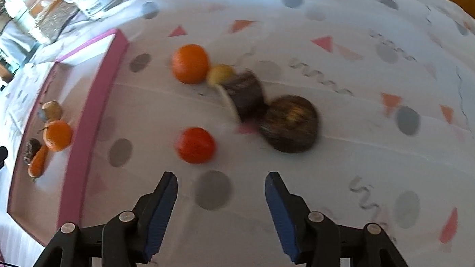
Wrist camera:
1. Physically speaking, which is wider, the dark round fruit located at (289, 124) or the red fruit located at (195, 144)?
The dark round fruit
2. When the pink-rimmed box located at (79, 82) is the comparison point, does the red fruit located at (195, 144) sit farther from the camera or closer to it?
Closer
3. From the camera's view, does the dark round fruit located at (289, 124) sit to the right or to the left of the pink-rimmed box located at (79, 82)?
Right
4. In the camera's frame, what displacement brings the red fruit located at (195, 144) to where the dark round fruit located at (289, 124) is? Give left/right, up/down and forward/back. Give it in inches.
2.6 in right / 0.6 in up / 0.6 in back
